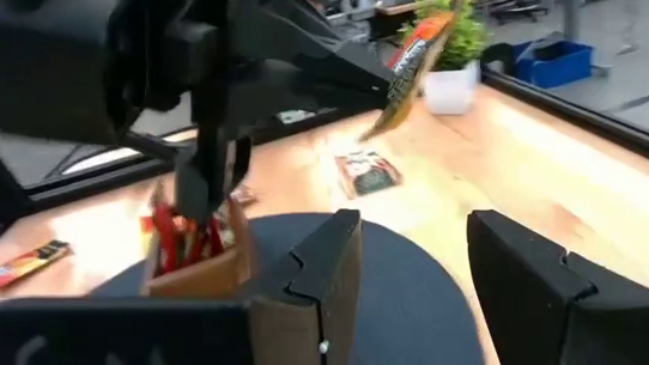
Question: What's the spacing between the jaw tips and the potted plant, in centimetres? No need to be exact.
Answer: About 44 cm.

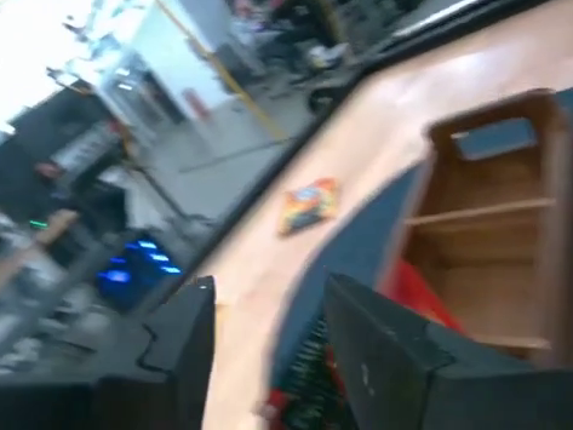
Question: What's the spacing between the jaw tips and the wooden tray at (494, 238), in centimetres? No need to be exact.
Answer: About 16 cm.

